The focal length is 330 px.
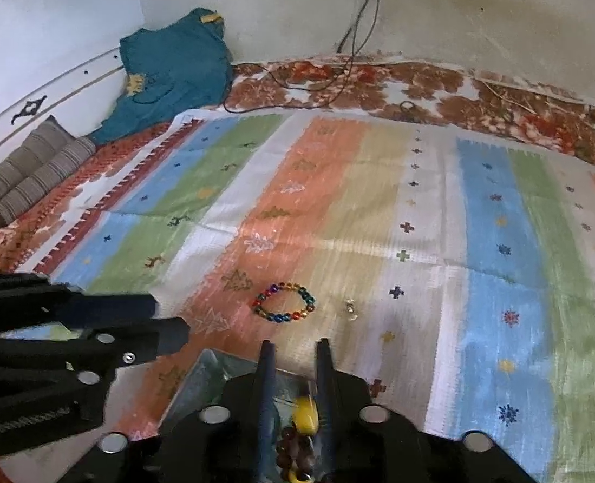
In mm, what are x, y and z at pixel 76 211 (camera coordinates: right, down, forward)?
(-462, -74, 586)

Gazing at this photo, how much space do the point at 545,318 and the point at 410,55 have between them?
85.3cm

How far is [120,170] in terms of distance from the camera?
693 millimetres

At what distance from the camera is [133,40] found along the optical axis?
38.47 inches

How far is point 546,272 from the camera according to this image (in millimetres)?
353

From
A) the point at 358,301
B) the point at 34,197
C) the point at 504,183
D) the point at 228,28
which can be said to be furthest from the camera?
the point at 228,28

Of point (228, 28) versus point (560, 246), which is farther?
point (228, 28)

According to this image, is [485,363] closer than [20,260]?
Yes

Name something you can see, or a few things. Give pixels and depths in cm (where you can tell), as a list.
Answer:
- tray (206,378): 26.4 cm
- teal garment (170,65): 93.1 cm
- yellow-and-black bracelet (306,417)
- multicoloured bracelet (283,302)

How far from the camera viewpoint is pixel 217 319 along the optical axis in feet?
1.18

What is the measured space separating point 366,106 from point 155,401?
2.465 feet

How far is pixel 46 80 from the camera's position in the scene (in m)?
0.76

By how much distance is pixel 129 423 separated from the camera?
0.855ft

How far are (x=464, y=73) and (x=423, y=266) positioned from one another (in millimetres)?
721

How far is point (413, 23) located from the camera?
0.78 m

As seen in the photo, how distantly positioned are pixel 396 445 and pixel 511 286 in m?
0.37

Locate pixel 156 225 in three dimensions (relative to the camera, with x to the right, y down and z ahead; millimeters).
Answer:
(-225, -29, 500)

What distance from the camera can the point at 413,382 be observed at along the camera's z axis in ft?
0.92
